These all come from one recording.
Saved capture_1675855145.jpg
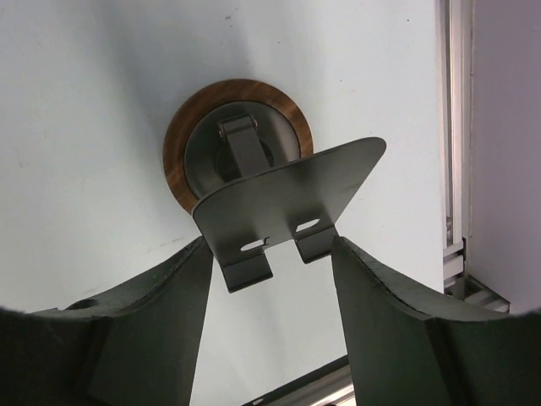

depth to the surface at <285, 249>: 0.248 m
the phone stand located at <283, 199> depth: 0.116 m
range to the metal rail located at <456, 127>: 0.285 m
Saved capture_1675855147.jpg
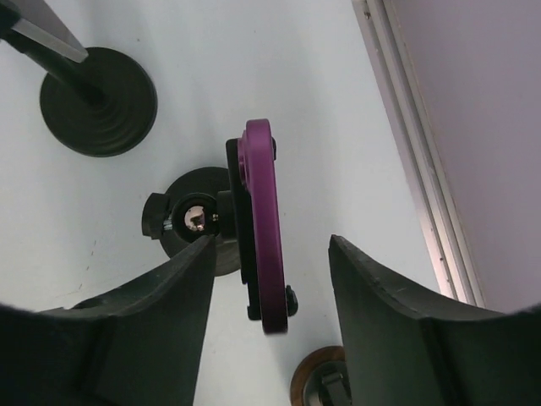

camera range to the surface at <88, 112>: 0.326 m
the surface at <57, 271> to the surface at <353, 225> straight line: 0.310 m
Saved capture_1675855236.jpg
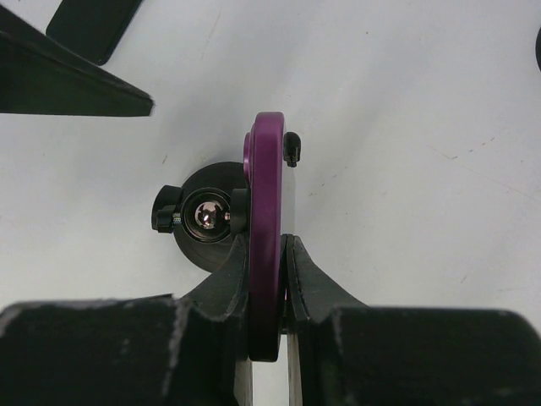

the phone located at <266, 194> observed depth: 0.094 m
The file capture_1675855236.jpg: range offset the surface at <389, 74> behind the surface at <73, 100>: 0.215 m
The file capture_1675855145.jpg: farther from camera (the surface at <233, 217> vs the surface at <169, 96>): the surface at <169, 96>
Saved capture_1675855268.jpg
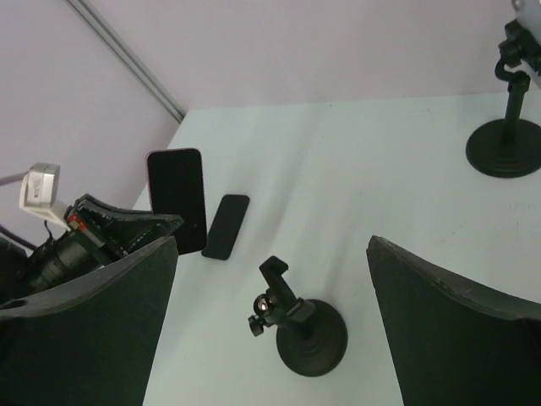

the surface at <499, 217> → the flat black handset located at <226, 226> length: 0.482 m
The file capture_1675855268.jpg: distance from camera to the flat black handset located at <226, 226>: 0.697 m
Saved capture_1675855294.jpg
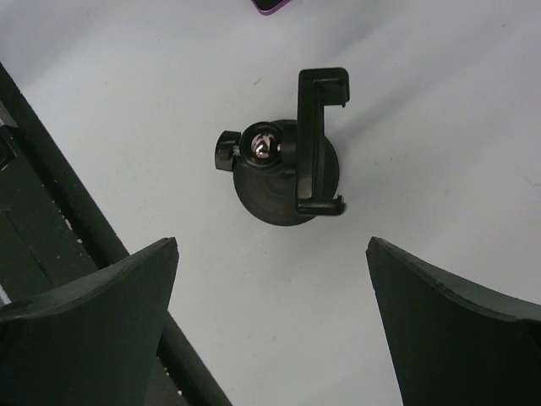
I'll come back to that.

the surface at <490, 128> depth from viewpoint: 0.331 m
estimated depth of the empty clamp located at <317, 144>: 0.173 m
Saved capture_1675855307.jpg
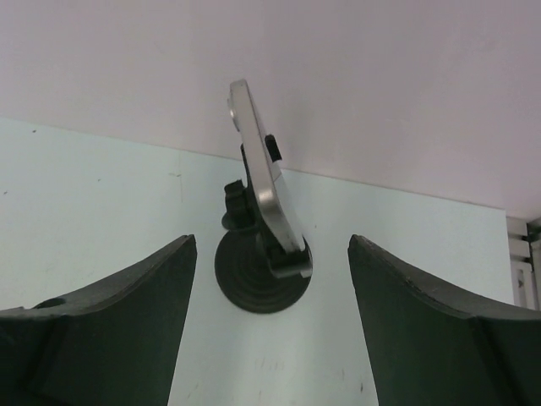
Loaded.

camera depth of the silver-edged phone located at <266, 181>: 0.123 m
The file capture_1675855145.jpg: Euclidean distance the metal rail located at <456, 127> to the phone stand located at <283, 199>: 0.239 m
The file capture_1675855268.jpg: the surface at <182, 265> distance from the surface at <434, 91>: 0.617 m
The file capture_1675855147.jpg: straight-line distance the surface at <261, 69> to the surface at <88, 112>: 0.184 m
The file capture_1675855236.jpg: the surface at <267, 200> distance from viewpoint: 0.094 m
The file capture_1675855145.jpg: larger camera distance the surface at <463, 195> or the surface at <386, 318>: the surface at <463, 195>
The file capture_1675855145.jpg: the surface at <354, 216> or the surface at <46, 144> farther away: the surface at <354, 216>
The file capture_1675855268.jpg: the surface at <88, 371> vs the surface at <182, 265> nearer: the surface at <88, 371>
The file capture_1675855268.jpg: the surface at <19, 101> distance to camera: 0.685 m
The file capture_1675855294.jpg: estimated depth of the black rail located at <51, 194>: 0.393 m
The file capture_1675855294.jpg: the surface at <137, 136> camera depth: 0.384 m
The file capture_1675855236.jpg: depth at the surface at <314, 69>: 0.351 m
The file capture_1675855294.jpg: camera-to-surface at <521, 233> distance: 0.328 m
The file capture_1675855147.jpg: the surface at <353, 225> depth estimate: 0.365 m
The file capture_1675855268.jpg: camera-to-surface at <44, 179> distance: 0.351 m
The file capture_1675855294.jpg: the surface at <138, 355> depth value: 0.107 m
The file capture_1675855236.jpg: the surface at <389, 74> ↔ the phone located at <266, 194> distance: 0.317 m
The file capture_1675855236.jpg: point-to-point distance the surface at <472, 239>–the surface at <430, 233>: 0.044 m
